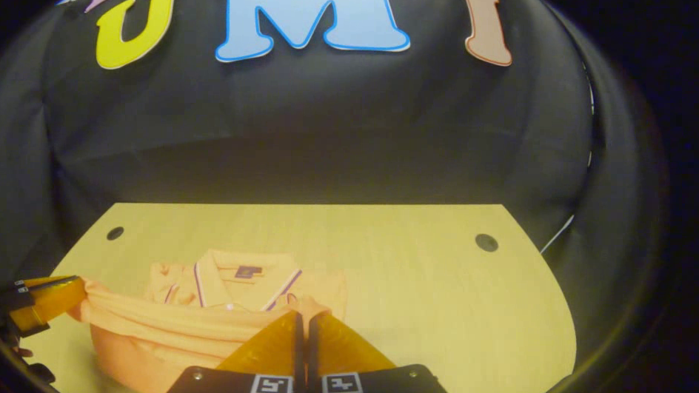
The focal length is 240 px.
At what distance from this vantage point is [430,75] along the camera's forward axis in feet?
1.289

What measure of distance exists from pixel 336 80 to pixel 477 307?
49.3 centimetres

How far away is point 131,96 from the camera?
0.326 metres

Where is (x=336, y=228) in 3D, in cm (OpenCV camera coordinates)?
(-2.3, 6.7, 43.8)

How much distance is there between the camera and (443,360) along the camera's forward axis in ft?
0.709

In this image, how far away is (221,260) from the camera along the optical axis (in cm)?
33.3

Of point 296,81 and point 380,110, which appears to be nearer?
point 296,81

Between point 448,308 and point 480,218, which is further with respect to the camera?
point 480,218

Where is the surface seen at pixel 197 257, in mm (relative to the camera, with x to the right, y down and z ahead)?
(-261, 120, 337)

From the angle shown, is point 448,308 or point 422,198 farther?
point 422,198

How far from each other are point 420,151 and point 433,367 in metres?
0.437

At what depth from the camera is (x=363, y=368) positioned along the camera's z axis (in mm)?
76

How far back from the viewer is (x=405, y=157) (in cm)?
48.4

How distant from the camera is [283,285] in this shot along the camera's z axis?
1.027ft

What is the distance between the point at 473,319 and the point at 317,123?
18.28 inches

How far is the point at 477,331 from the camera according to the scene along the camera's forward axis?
9.84 inches

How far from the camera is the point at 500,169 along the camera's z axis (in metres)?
0.505

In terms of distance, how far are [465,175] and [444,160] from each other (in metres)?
0.074

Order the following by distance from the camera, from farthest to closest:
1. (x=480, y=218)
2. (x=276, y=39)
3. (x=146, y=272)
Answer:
(x=480, y=218)
(x=276, y=39)
(x=146, y=272)

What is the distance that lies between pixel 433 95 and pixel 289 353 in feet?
1.628

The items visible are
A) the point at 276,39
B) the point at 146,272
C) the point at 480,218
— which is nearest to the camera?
the point at 146,272

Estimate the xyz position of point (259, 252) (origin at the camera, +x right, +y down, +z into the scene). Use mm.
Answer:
(-150, 108, 369)

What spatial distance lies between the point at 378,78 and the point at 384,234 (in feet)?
1.087
